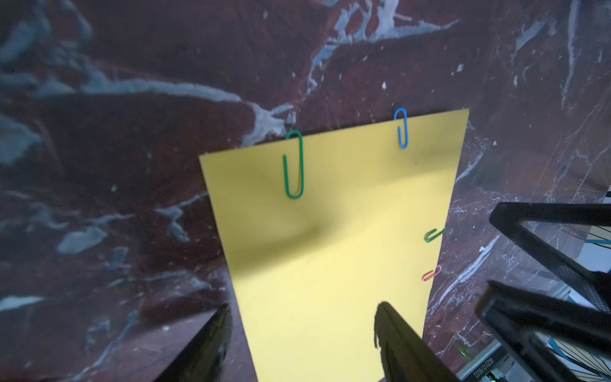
sideways and up-down TCP shift to the yellow sheet at (330, 248): 1.4 cm to the right and 0.6 cm up
